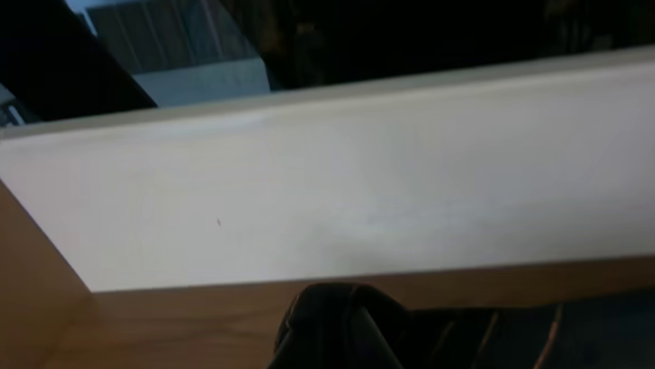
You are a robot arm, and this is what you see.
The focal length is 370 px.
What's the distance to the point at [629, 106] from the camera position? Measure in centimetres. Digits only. 50.9
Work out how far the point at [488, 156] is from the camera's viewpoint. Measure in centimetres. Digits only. 56.7
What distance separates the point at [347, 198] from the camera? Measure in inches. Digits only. 24.6
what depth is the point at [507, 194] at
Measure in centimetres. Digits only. 60.3
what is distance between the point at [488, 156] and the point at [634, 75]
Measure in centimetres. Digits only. 21.4
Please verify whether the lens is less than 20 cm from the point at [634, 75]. no
